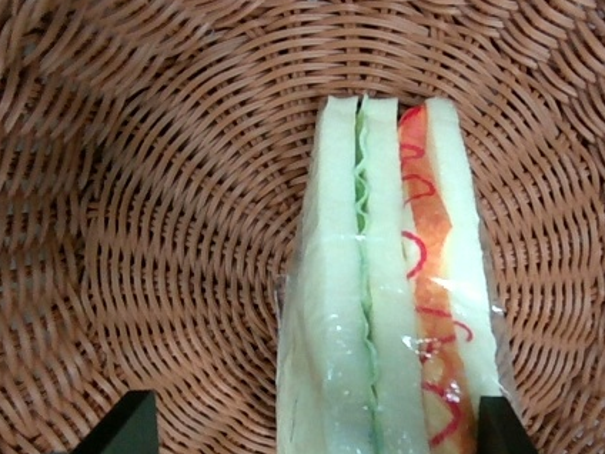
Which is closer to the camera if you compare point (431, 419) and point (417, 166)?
Point (431, 419).
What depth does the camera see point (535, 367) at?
Approximately 0.226 metres.
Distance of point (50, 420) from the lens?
Approximately 0.226 metres.
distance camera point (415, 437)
Approximately 0.133 metres.
